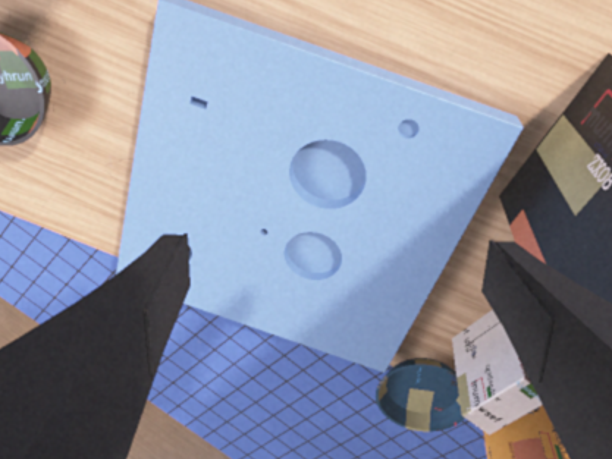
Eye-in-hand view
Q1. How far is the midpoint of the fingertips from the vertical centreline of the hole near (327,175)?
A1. 42 millimeters.

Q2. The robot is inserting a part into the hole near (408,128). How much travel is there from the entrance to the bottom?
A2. 3 millimeters.

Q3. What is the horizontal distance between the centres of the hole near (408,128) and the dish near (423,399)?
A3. 189 millimeters.

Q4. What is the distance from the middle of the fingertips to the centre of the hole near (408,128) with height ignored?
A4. 24 millimeters.

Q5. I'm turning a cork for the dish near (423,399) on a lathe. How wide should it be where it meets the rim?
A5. 58 millimeters.

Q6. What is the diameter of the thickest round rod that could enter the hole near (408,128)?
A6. 10 millimeters.

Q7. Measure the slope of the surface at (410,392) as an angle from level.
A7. 0 deg.

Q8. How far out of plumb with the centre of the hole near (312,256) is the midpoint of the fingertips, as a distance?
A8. 93 millimeters.

